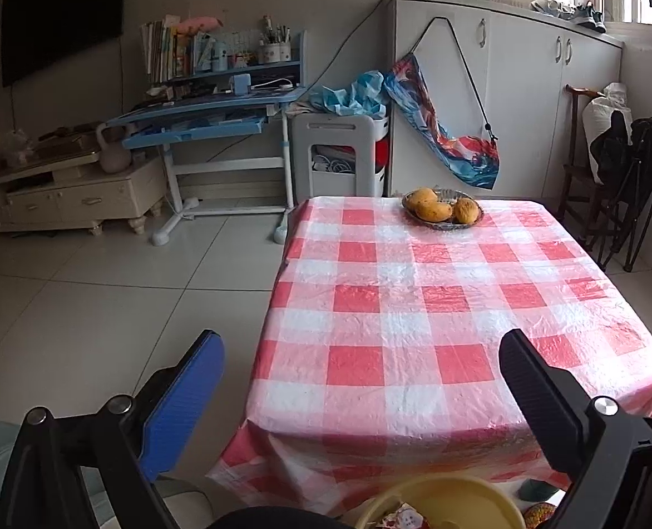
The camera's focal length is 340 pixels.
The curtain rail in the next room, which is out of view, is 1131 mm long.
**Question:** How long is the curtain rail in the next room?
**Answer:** 1131 mm

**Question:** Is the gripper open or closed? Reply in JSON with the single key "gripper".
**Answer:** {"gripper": "open"}

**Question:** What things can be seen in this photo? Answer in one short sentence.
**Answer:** A table with a checked cover and a dish of yellow fruit, a blue desk with books, a step stool, white cabinets, a hanging colourful bag, a wooden chair, a low cabinet and a yellow bin.

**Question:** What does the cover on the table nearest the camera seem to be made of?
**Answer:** Shiny plastic or vinyl

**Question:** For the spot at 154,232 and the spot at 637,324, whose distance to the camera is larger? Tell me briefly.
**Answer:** The spot at 154,232.

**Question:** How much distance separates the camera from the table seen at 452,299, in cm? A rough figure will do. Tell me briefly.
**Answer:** Approximately 41 centimeters.

